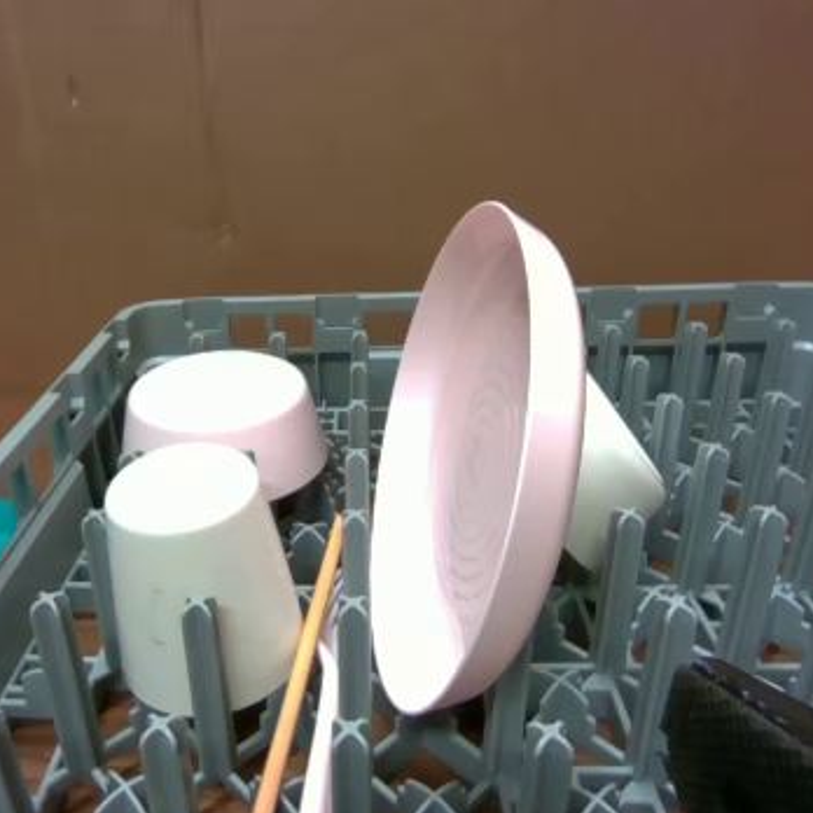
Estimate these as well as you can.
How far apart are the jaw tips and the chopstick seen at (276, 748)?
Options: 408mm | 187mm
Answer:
187mm
